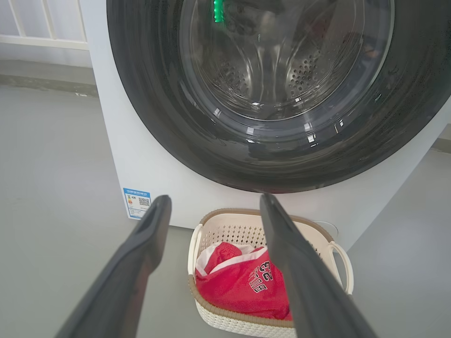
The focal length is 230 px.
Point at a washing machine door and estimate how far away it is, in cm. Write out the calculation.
Pixel: (149, 94)
Endpoints: (128, 96), (448, 96)
Apparent span = 448 - 128 = 320 px
True span ≈ 47.0 cm
Distance from the camera = focal length * true span / apparent span = 230 * 47.0 / 320 = 33.8 cm
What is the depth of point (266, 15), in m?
0.354
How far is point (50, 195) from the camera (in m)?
0.707
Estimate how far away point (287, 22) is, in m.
0.349
